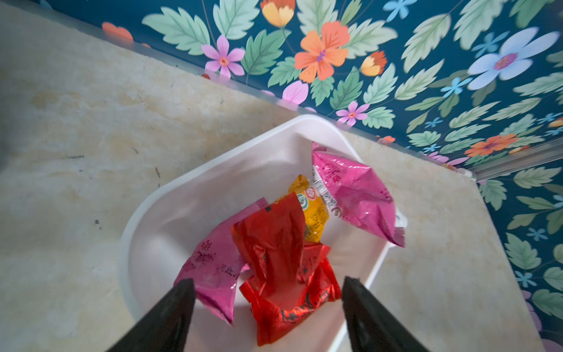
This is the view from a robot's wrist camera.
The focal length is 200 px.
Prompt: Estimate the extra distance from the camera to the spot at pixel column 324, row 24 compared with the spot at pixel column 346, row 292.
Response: Approx. 15.1 centimeters

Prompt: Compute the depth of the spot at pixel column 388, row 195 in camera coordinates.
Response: Approx. 19.1 centimeters

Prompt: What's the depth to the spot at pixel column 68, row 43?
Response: Approx. 20.7 centimeters

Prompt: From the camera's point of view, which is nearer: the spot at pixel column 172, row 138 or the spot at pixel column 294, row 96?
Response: The spot at pixel column 172, row 138

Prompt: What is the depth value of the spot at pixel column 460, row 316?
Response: Approx. 32.9 centimeters

